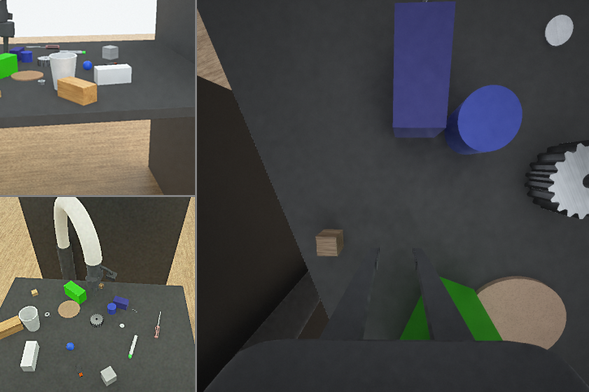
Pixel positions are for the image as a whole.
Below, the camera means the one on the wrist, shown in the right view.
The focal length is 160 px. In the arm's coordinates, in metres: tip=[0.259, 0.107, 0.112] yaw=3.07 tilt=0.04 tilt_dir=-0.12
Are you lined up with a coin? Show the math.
Coin: pixel (558, 31)
Going straight down, the gripper lands at: (396, 239)
Error right in the picture ≈ 0.118 m
Error up in the picture ≈ 0.168 m
Picture right, in the arm's axes = (cos(yaw), sin(yaw)) = (cos(3.07), sin(3.07)) = (-0.997, 0.072)
Picture up, in the arm's axes = (-sin(yaw), cos(yaw)) = (-0.072, -0.997)
Move = error right * picture right + error up * picture up = 0.118 * (-0.997, 0.072) + 0.168 * (-0.072, -0.997) = (-0.130, -0.159) m
Target = tip + move = (0.259, 0.107) + (-0.130, -0.159) = (0.129, -0.052) m
Distance to move = sqrt((-0.130)^2 + (-0.159)^2) = 0.205 m
Lined up (within 0.02 m)? 0.205 >= 0.02, so no
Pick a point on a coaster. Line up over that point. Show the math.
Coaster: pixel (524, 310)
Going straight down, the gripper lands at: (396, 239)
Error right in the picture ≈ 0.127 m
Error up in the picture ≈ -0.072 m
Picture right, in the arm's axes = (cos(yaw), sin(yaw)) = (cos(3.07), sin(3.07)) = (-0.997, 0.072)
Picture up, in the arm's axes = (-sin(yaw), cos(yaw)) = (-0.072, -0.997)
Move = error right * picture right + error up * picture up = 0.127 * (-0.997, 0.072) + (-0.072) * (-0.072, -0.997) = (-0.121, 0.081) m
Target = tip + move = (0.259, 0.107) + (-0.121, 0.081) = (0.138, 0.188) m
Distance to move = sqrt((-0.121)^2 + 0.081^2) = 0.146 m
Lined up already (within 0.02 m)? 0.146 >= 0.02, so no
